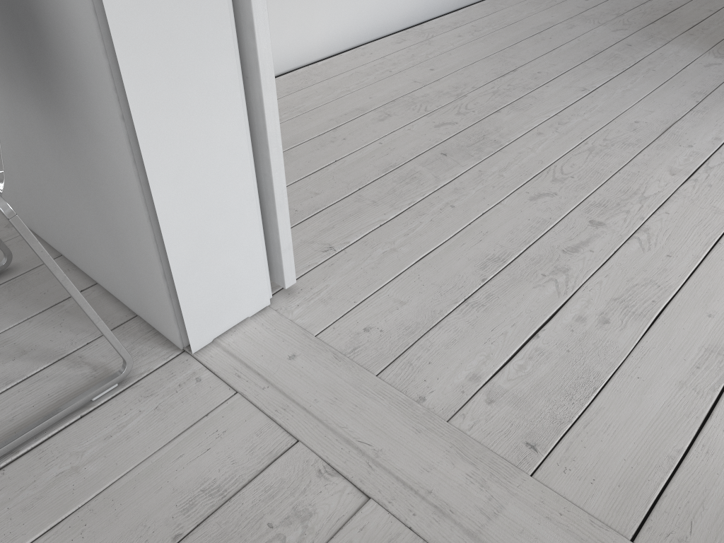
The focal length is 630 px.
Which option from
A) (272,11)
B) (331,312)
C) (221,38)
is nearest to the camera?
(221,38)

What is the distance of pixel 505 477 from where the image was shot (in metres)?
1.05

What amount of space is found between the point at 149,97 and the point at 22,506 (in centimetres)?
69

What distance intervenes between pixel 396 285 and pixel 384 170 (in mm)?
560

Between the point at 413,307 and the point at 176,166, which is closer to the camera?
the point at 176,166

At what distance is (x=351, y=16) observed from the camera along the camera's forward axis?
283cm

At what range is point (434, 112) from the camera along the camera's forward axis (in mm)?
2247

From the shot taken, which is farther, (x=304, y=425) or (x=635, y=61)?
(x=635, y=61)

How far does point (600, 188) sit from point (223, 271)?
1129 mm

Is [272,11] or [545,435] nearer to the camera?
[545,435]

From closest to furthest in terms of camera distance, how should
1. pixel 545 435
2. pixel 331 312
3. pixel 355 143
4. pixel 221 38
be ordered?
pixel 221 38
pixel 545 435
pixel 331 312
pixel 355 143

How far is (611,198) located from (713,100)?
0.88 meters

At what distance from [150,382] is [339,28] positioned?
6.75ft

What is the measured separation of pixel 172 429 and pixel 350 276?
546mm

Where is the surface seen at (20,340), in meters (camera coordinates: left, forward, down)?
(0.73, 1.34, 0.15)

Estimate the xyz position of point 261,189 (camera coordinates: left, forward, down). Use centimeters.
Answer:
(21, 129, -17)

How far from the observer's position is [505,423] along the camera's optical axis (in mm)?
1137

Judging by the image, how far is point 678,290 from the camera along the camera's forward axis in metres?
1.44

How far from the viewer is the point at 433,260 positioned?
1.54m

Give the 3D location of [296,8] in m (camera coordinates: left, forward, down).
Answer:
(0.27, 2.58, -1.07)

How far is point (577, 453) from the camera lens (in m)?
1.08

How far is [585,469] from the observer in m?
1.06

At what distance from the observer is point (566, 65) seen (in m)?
2.60
